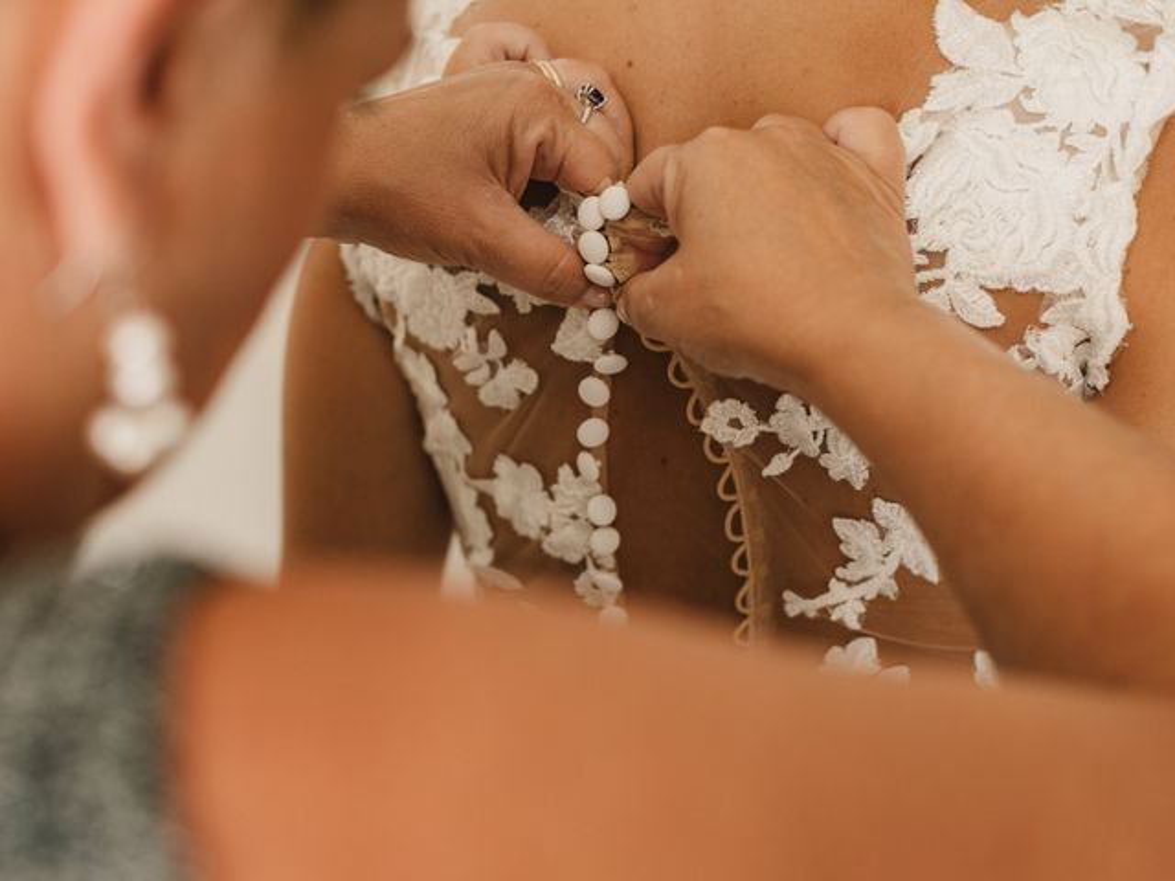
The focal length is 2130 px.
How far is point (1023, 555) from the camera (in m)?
0.549
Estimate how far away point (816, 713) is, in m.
0.458
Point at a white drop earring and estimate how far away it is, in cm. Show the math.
Location: (129, 377)
Edges: (98, 274), (155, 465)
Apparent span = sqrt((155 - 98)**2 + (465 - 274)**2) = 199 px
Physical span ~ 4.4 cm
Distance = focal length * physical span / apparent span = 2130 * 4.4 / 199 = 47.1 cm
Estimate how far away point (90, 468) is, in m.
0.480
